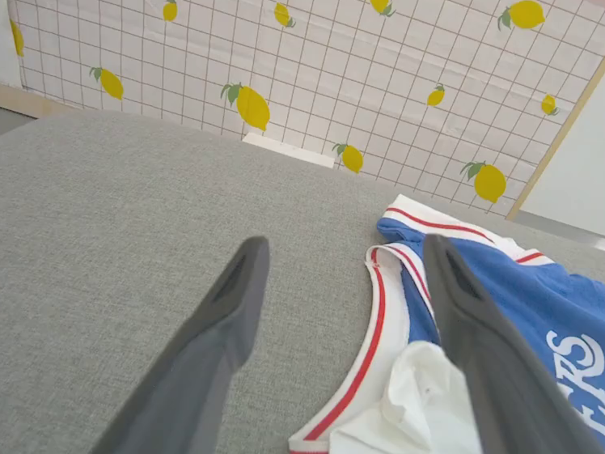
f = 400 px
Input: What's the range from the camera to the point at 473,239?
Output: 30.0 cm.
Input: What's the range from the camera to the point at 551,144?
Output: 84.0 cm.
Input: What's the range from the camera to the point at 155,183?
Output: 33.2 cm.
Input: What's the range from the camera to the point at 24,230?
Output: 26.6 cm.
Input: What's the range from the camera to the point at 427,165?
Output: 92.4 cm.
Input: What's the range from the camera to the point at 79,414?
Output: 18.3 cm.
